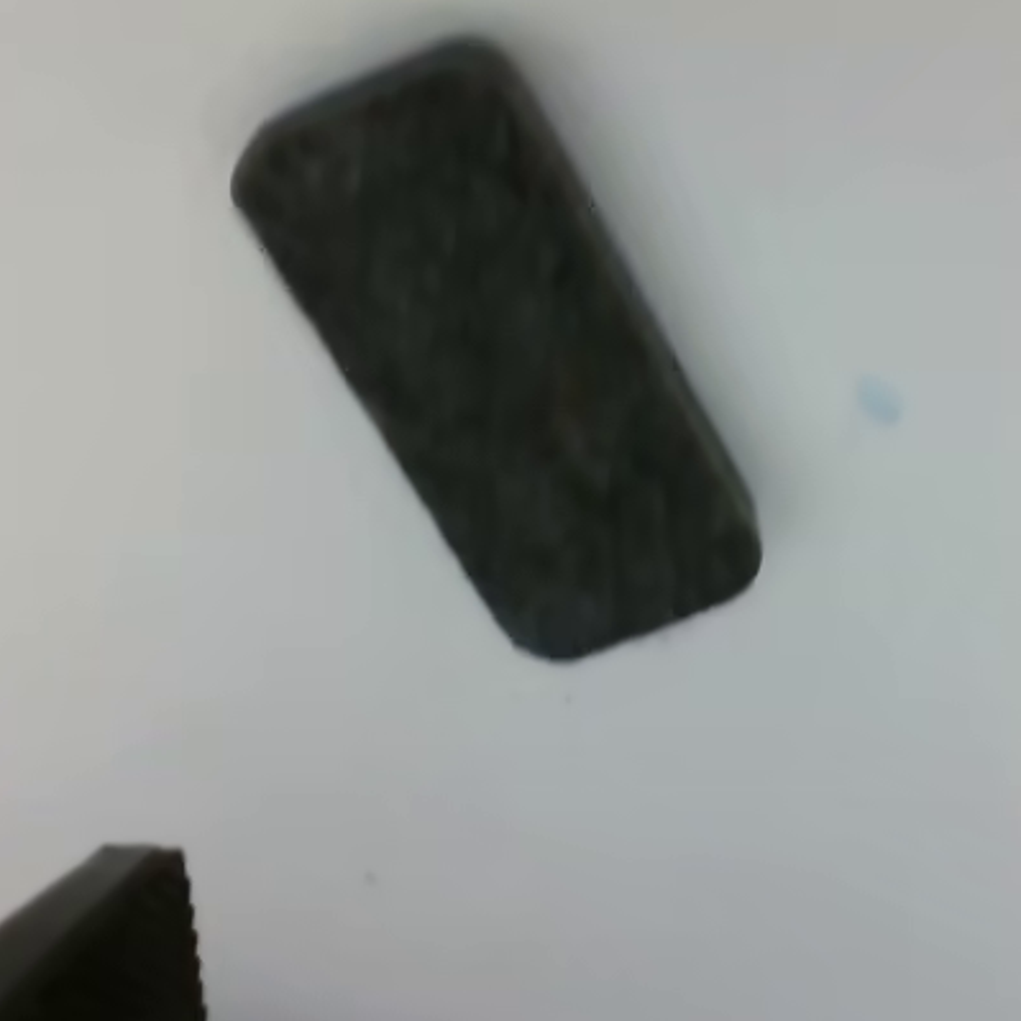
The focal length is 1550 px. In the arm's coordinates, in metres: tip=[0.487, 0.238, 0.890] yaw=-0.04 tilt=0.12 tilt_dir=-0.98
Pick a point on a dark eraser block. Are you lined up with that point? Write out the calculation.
Dark eraser block: pixel (492, 349)
Where the gripper would land: (629, 201)
Offset right in the picture ≈ -0.025 m
Offset up in the picture ≈ -0.020 m
Picture right, in the arm's axes = (cos(yaw), sin(yaw)) = (cos(-0.04), sin(-0.04)) = (0.999, -0.040)
Picture up, in the arm's axes = (-sin(yaw), cos(yaw)) = (0.040, 0.999)
Move = offset right × picture right + offset up × picture up = -0.025 × (0.999, -0.040) + (-0.020) × (0.040, 0.999) = (-0.026, -0.019) m
New position = tip + move = (0.487, 0.238) + (-0.026, -0.019) = (0.461, 0.219) m
Length of the move = √((-0.026)² + (-0.019)²) = 0.032 m
Lined up (within 0.02 m)? 0.032 ≥ 0.02, so no
